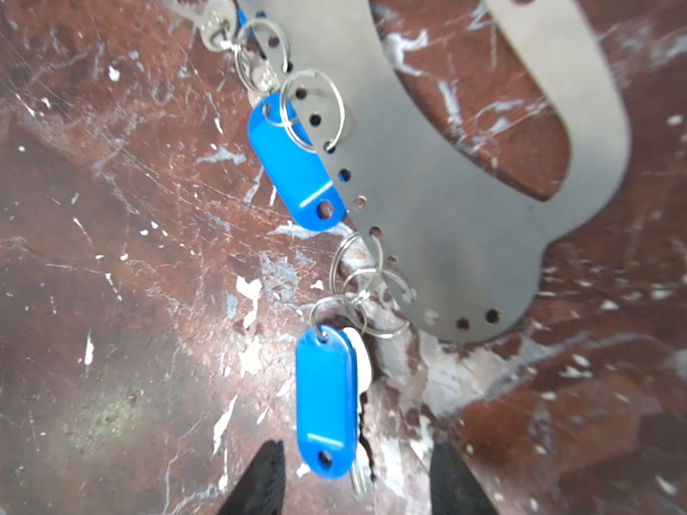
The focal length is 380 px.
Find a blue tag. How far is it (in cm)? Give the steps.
Pixel: (326, 374)
Endpoints: (325, 326), (329, 478)
Span in the image = sqrt((329 - 325)**2 + (478 - 326)**2) = 152 px
True span ~ 4.8 cm
Distance from the camera = focal length * true span / span in the image = 380 * 4.8 / 152 = 12.0 cm
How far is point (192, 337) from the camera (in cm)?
15.1
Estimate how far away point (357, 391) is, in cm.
12.4
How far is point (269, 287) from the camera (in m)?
0.140
